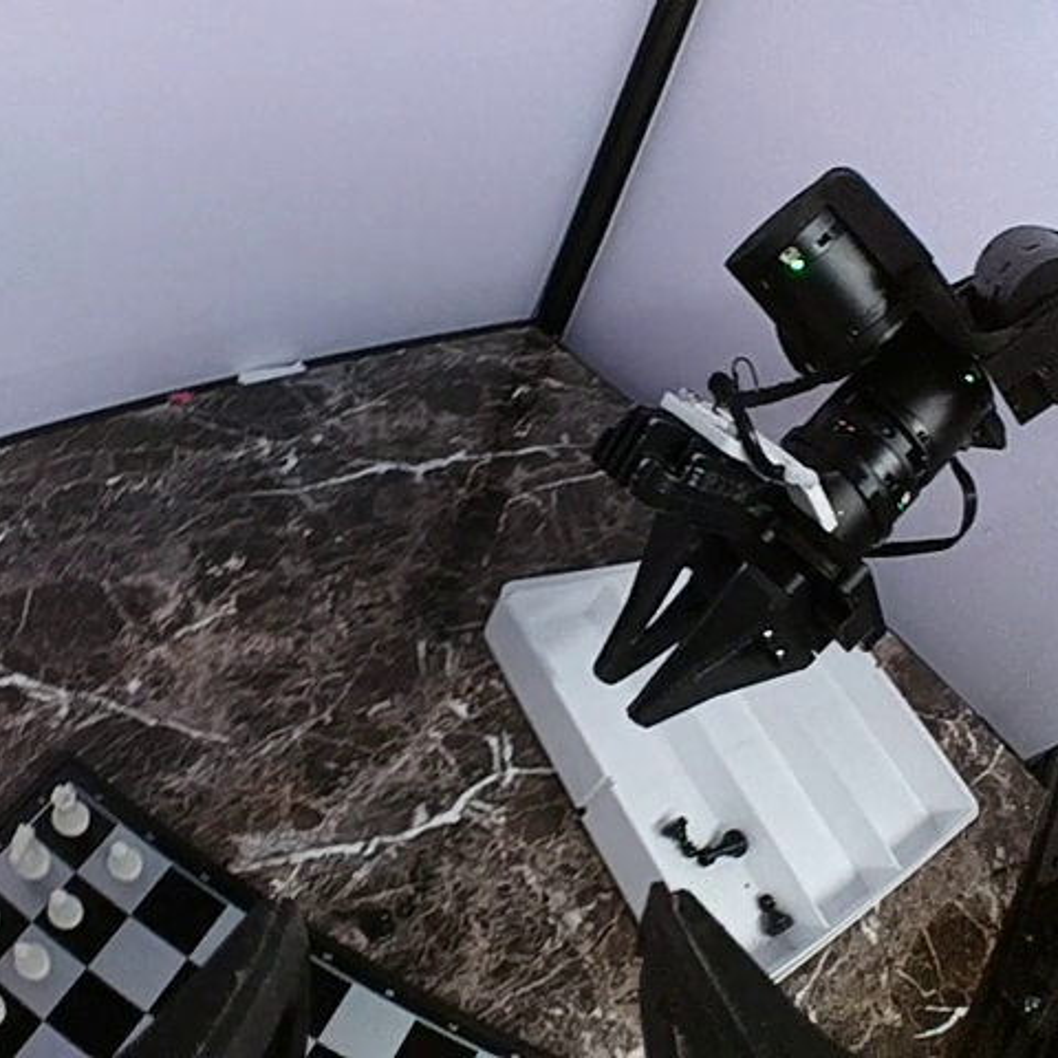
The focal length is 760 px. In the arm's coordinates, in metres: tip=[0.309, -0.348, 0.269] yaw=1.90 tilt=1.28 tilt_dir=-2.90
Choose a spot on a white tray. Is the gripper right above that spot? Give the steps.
White tray: at (816, 761)
Spot straight below the gripper: below the image
Offset right in the image ≈ 0.302 m
Offset up in the image ≈ 0.196 m
Image right, in the arm's axes = (cos(yaw), sin(yaw)) = (cos(1.90), sin(1.90)) = (-0.323, 0.946)
Image up, in the arm's axes = (-sin(yaw), cos(yaw)) = (-0.946, -0.323)
Move = offset right × image right + offset up × image up = 0.302 × (-0.323, 0.946) + 0.196 × (-0.946, -0.323) = (-0.283, 0.222) m
Goal = tip + move = (0.309, -0.348) + (-0.283, 0.222) = (0.026, -0.126) m
Distance to move = √((-0.283)² + 0.222²) = 0.360 m
Lined up (within 0.02 m)? 0.360 ≥ 0.02, so no
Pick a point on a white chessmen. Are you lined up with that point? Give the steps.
White chessmen: at (67, 810)
Spot straight below the gripper: below the image
Offset right in the image ≈ -0.121 m
Offset up in the image ≈ 0.104 m
Image right, in the arm's axes = (cos(yaw), sin(yaw)) = (cos(1.90), sin(1.90)) = (-0.323, 0.946)
Image up, in the arm's axes = (-sin(yaw), cos(yaw)) = (-0.946, -0.323)
Move = offset right × image right + offset up × image up = -0.121 × (-0.323, 0.946) + 0.104 × (-0.946, -0.323) = (-0.059, -0.148) m
Goal = tip + move = (0.309, -0.348) + (-0.059, -0.148) = (0.250, -0.496) m
Distance to move = √((-0.059)² + (-0.148)²) = 0.159 m
Lined up (within 0.02 m)? 0.159 ≥ 0.02, so no
